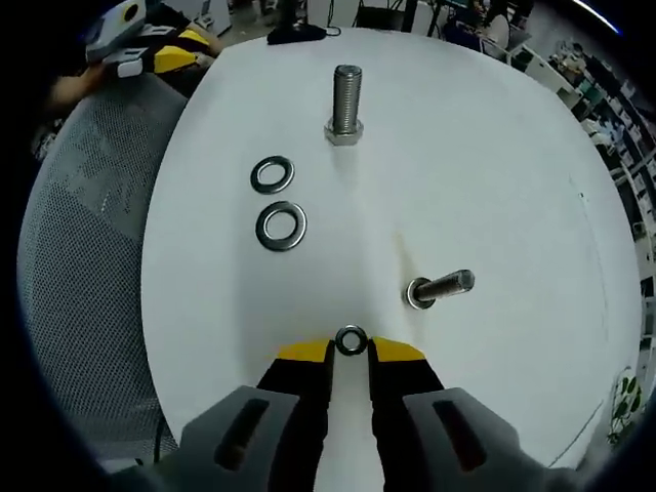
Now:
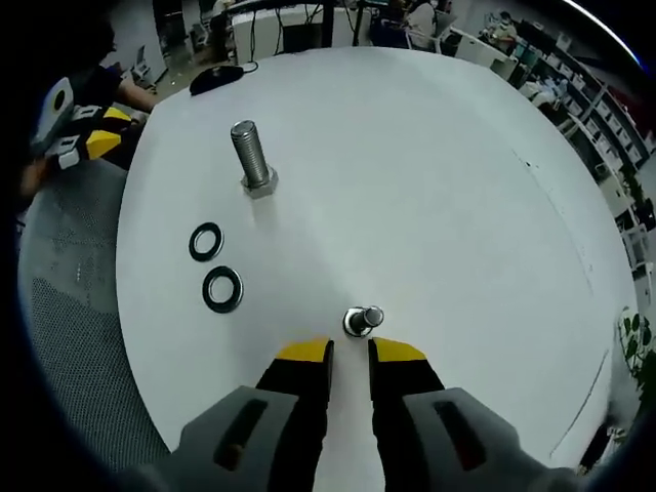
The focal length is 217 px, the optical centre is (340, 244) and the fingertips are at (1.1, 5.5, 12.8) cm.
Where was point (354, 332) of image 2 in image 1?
[414, 304]
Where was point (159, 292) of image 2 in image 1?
[202, 217]
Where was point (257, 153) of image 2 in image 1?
[354, 99]
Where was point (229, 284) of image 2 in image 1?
[290, 221]
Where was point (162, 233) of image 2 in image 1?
[220, 158]
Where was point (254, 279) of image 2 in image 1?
[321, 222]
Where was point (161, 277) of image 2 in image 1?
[208, 202]
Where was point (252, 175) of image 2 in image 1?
[340, 120]
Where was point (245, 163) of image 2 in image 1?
[338, 105]
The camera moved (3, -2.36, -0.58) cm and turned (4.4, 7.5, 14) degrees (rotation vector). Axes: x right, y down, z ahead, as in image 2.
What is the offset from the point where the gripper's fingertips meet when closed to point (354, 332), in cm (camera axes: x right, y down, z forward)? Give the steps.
In image 1: (414, 304)
Lens distortion: too large to triangulate
Depth ≈ 13.4 cm
Right of the camera ≈ 0.9 cm
Down from the camera ≈ 5.8 cm
From the fingertips = (right, down, depth) - fingertips = (0.9, 5.8, 13.4) - (1.1, 5.5, 12.8) = (-0.2, 0.3, 0.6) cm
If I closed now, would that point be between the fingertips? maybe
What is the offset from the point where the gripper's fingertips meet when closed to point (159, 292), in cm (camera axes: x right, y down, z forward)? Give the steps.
In image 1: (202, 217)
Lens distortion: too large to triangulate
Depth ≈ 13.8 cm
Right of the camera ≈ -16.1 cm
Down from the camera ≈ 4.2 cm
From the fingertips = (right, down, depth) - fingertips = (-16.1, 4.2, 13.8) - (1.1, 5.5, 12.8) = (-17.2, -1.3, 1.0) cm
If I closed now, would that point be between the fingertips? no
